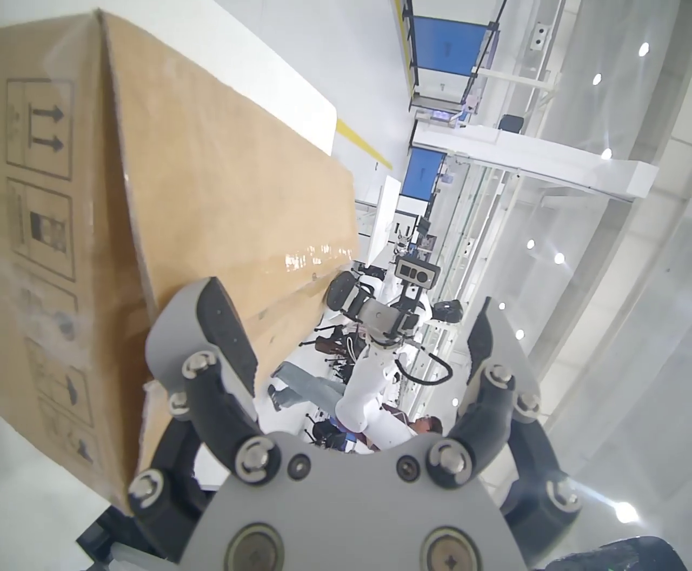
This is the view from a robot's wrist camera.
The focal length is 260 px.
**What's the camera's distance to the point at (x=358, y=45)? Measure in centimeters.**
Depth: 211.0 cm.

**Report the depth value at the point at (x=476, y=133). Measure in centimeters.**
Depth: 491.6 cm.

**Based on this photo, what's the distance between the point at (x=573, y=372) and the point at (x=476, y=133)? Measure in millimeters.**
Roughly 4697 mm in a straight line.

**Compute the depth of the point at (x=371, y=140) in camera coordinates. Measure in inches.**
It's roughly 129.7 in from the lens.

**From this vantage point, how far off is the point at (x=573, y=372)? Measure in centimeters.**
Estimated at 416.3 cm.

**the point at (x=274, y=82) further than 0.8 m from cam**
no

